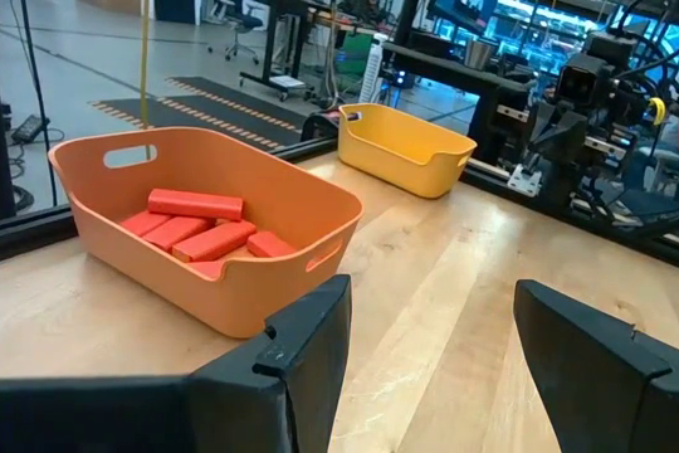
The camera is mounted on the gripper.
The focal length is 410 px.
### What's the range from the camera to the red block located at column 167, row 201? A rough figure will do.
35 cm.

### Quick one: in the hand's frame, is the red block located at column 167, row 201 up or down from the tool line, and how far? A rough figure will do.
Down 4 cm.

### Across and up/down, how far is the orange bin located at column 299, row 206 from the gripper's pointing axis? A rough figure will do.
Left 10 cm, down 5 cm.

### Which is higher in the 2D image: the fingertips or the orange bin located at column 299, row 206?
The orange bin located at column 299, row 206.

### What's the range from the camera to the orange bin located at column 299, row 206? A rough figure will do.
37 cm.

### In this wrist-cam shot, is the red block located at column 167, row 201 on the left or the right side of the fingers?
Left.

